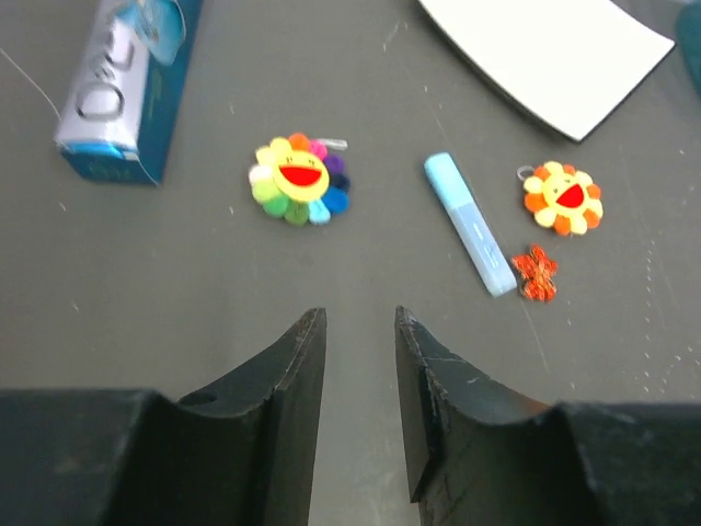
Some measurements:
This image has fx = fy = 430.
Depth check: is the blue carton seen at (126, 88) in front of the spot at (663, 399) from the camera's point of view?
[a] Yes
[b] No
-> a
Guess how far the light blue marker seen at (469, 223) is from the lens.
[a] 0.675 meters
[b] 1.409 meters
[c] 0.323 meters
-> c
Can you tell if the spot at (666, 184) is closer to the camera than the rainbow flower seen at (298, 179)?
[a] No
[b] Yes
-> a
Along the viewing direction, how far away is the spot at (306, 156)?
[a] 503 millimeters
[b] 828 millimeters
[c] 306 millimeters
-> c
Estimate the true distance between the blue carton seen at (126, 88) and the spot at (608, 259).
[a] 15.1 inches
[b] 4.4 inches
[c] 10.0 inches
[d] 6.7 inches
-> a
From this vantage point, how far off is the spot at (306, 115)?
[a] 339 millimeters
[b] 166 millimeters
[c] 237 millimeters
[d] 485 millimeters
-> a
